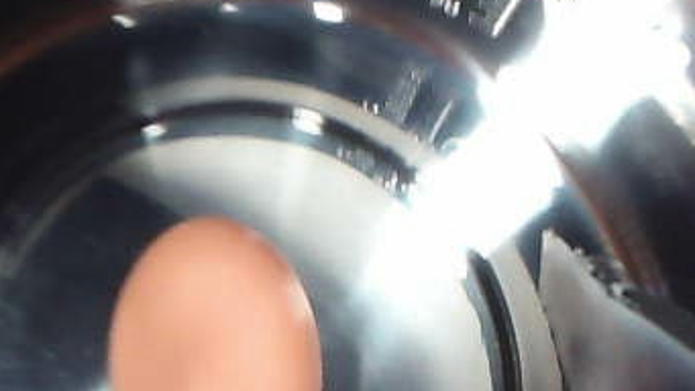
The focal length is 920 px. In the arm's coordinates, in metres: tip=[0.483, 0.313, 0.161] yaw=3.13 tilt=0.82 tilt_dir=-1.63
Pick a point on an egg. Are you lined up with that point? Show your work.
Egg: at (217, 367)
Where the gripper would land if lowered straight down: (224, 331)
Offset right in the image ≈ -0.002 m
Offset up in the image ≈ -0.006 m
Image right, in the arm's axes = (cos(yaw), sin(yaw)) = (cos(3.13), sin(3.13)) = (-1.000, 0.012)
Image up, in the arm's axes = (-sin(yaw), cos(yaw)) = (-0.012, -1.000)
Move = offset right * image right + offset up * image up = -0.002 * (-1.000, 0.012) + (-0.006) * (-0.012, -1.000) = (0.002, 0.006) m
New position = tip + move = (0.483, 0.313) + (0.002, 0.006) = (0.485, 0.319) m
Length of the move = sqrt(0.002^2 + 0.006^2) = 0.006 m
Lined up (within 0.02 m)? 0.006 < 0.02, so yes
